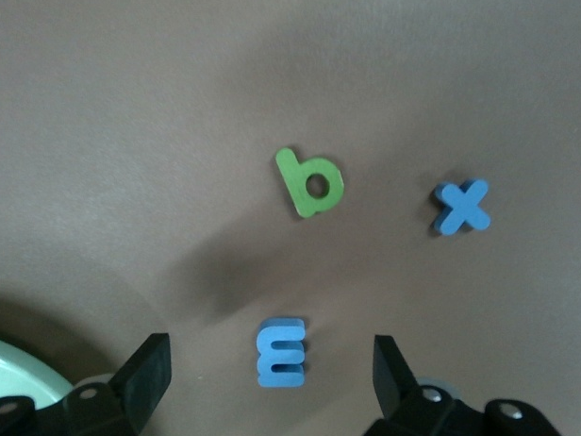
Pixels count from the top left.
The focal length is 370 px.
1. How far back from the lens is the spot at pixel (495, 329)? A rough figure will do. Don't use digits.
Nineteen centimetres
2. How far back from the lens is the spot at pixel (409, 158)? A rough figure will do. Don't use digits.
Seventeen centimetres
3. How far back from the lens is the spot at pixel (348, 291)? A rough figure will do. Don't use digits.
Eighteen centimetres
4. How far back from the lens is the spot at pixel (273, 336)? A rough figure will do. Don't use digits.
Eighteen centimetres
